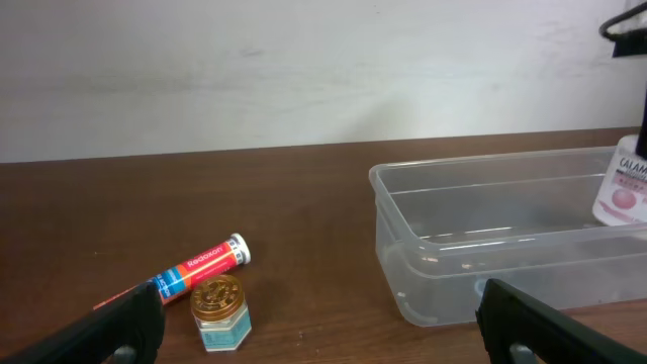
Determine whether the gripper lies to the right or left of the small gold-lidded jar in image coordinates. right
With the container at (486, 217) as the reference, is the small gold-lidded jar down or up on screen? down
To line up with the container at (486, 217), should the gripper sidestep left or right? right
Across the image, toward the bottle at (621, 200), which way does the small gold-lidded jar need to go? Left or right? right
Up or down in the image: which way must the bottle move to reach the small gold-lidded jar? down
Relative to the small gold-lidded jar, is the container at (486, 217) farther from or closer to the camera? farther
